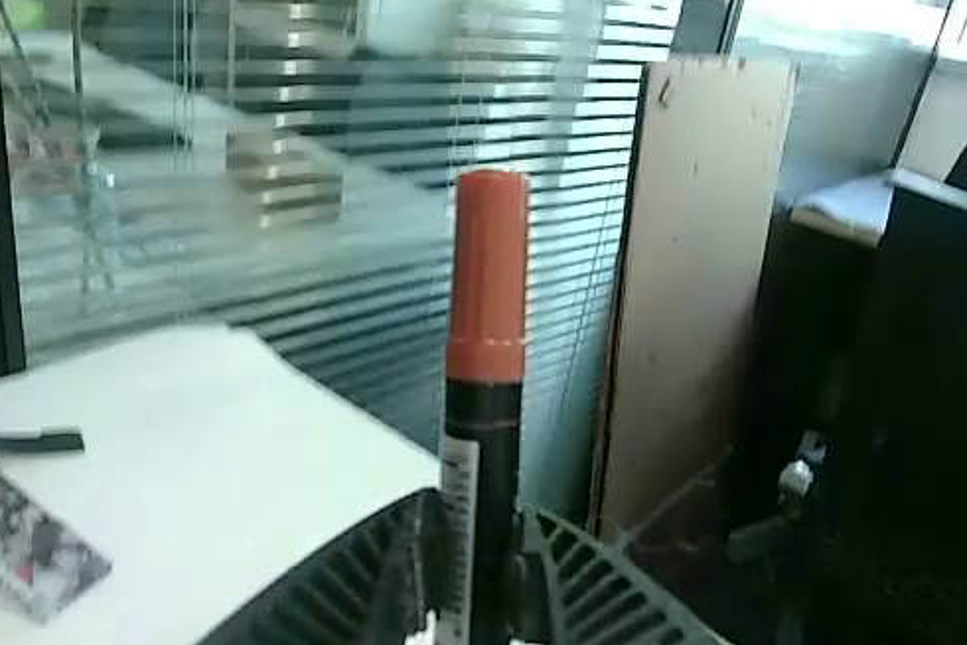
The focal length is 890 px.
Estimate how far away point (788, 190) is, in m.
1.353
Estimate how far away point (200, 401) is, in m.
0.630
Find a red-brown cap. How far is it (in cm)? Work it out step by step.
Pixel: (490, 237)
Endpoints: (484, 382), (491, 171)
Apparent span = sqrt((491 - 484)**2 + (382 - 171)**2) = 211 px
Real span ~ 3.0 cm
Distance from the camera = focal length * real span / apparent span = 890 * 3.0 / 211 = 12.7 cm
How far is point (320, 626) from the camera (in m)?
0.100
